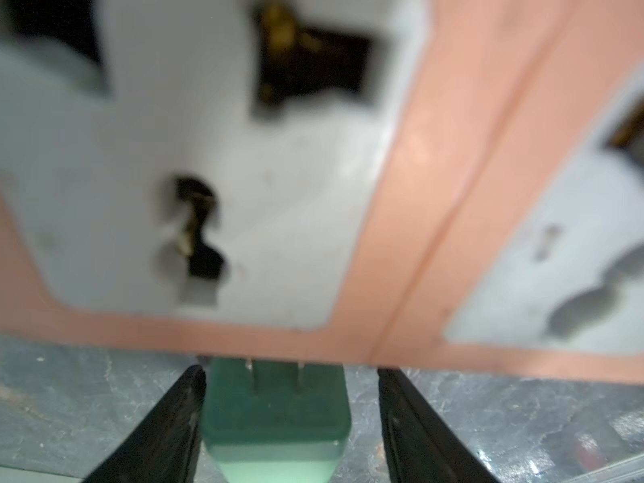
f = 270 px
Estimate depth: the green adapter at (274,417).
7.1 centimetres
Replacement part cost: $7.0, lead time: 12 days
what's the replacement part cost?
$7.0
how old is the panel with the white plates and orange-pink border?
Can't tell its age from the photo.
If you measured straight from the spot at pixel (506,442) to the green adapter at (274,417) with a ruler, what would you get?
15.7 centimetres
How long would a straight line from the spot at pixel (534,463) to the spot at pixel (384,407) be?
15.9 centimetres
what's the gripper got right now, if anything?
It has a green block with two thin metal pins between its fingers.
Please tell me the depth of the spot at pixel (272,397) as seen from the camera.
7.4 centimetres
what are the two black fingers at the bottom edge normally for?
gripping and holding objects
